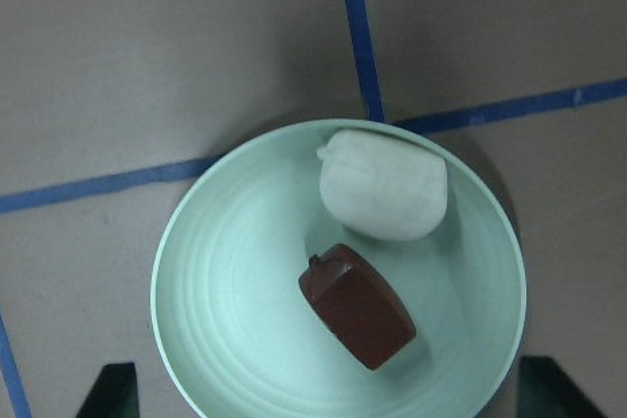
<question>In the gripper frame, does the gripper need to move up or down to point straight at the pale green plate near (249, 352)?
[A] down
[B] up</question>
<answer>[A]</answer>
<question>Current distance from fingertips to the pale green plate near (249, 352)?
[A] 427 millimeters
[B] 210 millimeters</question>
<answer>[B]</answer>
